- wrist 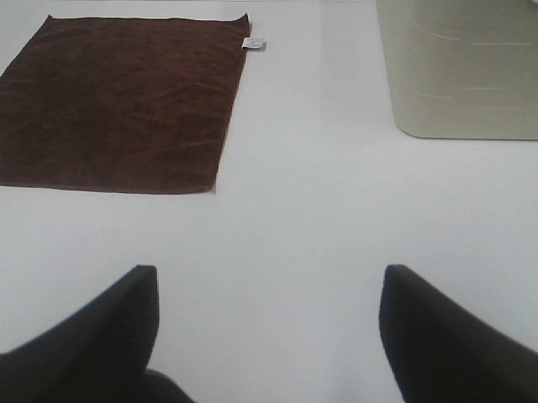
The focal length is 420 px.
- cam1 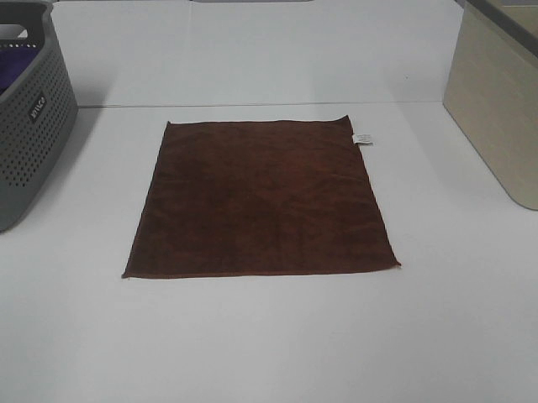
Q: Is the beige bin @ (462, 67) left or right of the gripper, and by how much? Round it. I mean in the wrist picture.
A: right: 18 cm
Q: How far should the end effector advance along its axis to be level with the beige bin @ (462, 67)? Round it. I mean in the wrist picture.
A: roughly 29 cm
